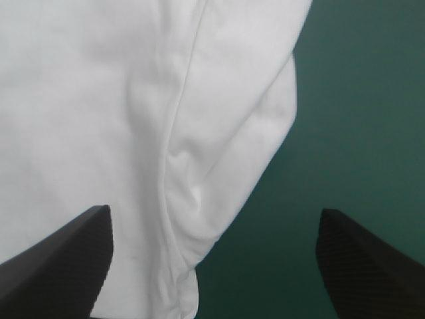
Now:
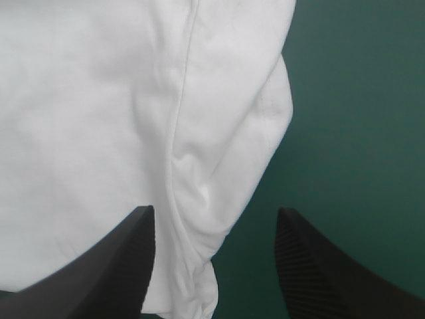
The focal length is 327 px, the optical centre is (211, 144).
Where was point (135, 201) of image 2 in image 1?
[119, 198]
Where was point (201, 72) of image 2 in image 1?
[207, 63]
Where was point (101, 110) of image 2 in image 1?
[90, 95]
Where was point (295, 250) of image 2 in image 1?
on the gripper
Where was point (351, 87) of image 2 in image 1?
[359, 95]
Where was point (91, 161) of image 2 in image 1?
[73, 150]
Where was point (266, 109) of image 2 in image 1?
[271, 110]
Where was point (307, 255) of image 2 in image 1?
on the gripper
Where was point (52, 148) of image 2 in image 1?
[30, 132]
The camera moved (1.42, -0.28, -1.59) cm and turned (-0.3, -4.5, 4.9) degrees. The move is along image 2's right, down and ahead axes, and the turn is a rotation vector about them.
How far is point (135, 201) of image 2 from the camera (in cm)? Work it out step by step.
Match in image 1: (119, 198)
Lens distortion: small
With the camera's turn undone = (119, 198) rotated by (0.3, 4.5, -4.9) degrees = (151, 202)
Disparity in x = 151 - 135 = 16 px
Pixels from centre = 151 - 211 = -60 px
Depth = (focal length × move right - pixels from centre × move ahead) / disparity = (327 × 1.42 - (-60) × (-1.59)) / 16 = (464.34 - 95.4) / 16 = 368.94 / 16 = 23.1 cm
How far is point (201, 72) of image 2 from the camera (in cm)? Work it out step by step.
Match in image 1: (207, 63)
Lens distortion: small
With the camera's turn undone = (207, 63) rotated by (0.3, 4.5, -4.9) degrees = (226, 61)
Disparity in x = 226 - 201 = 25 px
Pixels from centre = 226 - 211 = 15 px
Depth = (focal length × move right - pixels from centre × move ahead) / disparity = (327 × 1.42 - 15 × (-1.59)) / 25 = (464.34 - (-23.85)) / 25 = 488.19 / 25 = 19.5 cm
